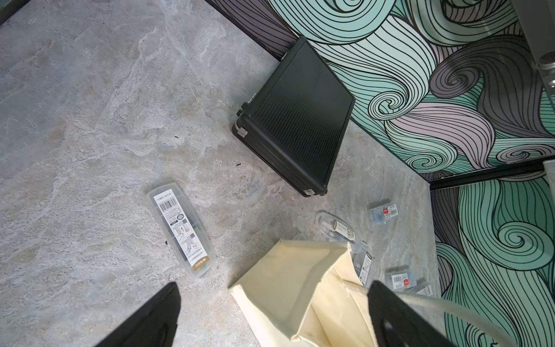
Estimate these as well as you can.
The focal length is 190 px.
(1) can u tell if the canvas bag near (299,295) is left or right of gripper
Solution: My answer: right.
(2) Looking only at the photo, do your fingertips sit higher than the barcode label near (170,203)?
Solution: No.
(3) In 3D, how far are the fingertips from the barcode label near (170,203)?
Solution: Roughly 0.23 metres.
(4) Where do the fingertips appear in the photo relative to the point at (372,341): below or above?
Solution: In the photo, the fingertips are above the point at (372,341).
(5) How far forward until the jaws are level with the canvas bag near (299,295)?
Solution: 0.08 metres in the pointing direction.
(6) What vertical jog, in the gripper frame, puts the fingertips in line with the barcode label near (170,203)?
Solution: You'd move 0.07 metres down.
